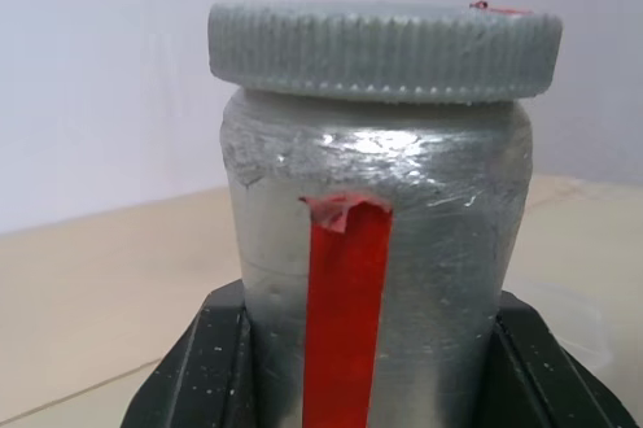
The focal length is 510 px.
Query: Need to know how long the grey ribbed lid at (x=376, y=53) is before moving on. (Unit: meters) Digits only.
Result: 0.042
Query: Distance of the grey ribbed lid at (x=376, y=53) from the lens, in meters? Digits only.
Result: 0.055
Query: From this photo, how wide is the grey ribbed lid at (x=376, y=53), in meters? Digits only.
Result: 0.010
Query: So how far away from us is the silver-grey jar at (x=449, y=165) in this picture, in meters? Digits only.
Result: 0.059
